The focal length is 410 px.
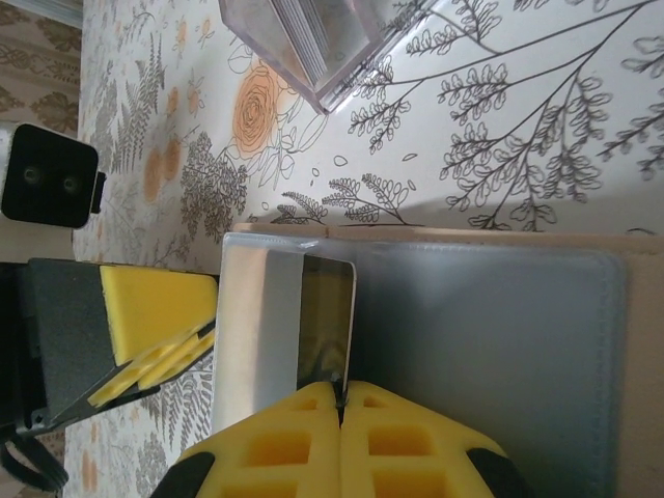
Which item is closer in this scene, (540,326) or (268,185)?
(540,326)

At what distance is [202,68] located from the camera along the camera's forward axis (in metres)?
0.231

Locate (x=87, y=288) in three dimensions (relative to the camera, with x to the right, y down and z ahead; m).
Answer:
(-0.086, 0.014, 0.140)

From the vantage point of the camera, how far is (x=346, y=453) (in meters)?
0.062

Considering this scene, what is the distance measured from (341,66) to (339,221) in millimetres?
48

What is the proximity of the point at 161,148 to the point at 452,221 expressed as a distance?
0.243 meters

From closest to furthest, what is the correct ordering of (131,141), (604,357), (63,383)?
(604,357) → (63,383) → (131,141)

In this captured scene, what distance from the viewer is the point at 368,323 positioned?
0.329 ft

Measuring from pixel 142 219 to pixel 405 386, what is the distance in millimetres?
273

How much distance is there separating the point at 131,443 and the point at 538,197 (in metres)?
0.328

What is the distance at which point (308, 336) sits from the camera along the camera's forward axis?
0.109 metres

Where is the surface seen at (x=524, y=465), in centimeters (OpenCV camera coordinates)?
(3.4, 3.9, 7.3)

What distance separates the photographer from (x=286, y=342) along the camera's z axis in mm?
116

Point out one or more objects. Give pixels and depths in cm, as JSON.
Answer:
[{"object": "card holder", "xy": [488, 342], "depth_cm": 7.7}]

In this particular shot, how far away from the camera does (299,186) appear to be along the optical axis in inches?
5.96

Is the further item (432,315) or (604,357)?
(432,315)

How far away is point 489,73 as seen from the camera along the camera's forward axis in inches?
3.74

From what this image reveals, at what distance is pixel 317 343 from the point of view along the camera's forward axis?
0.105 m
